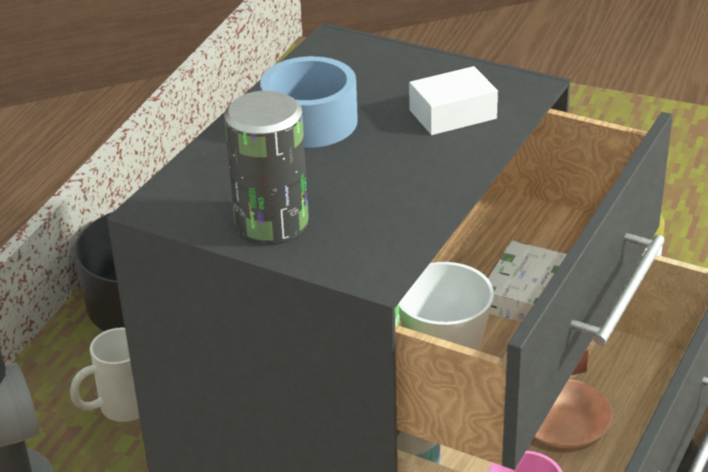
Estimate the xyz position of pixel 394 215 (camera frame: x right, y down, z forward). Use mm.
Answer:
(37, -18, 1287)

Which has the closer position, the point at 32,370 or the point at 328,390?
the point at 328,390

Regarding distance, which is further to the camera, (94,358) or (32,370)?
(32,370)

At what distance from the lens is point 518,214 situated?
1532 millimetres

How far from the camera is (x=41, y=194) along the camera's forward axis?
3.580 m

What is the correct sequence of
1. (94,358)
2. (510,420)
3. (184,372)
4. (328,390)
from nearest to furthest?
1. (510,420)
2. (328,390)
3. (184,372)
4. (94,358)

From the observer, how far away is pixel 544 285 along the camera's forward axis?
4.556 ft

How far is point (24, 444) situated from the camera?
1587 millimetres

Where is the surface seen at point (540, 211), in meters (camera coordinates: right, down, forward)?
(0.200, -0.027, 1.535)

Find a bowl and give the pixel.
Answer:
(577, 417)

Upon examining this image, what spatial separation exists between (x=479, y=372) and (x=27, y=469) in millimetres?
639

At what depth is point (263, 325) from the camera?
127.2 cm

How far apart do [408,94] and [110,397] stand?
549mm

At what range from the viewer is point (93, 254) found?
1923 millimetres

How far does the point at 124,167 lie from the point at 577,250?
3.013ft

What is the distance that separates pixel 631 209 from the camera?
1.372 meters

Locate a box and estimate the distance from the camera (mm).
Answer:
(453, 100), 1380 mm

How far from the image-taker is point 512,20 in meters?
4.240

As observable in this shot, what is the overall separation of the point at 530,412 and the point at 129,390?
0.637 meters
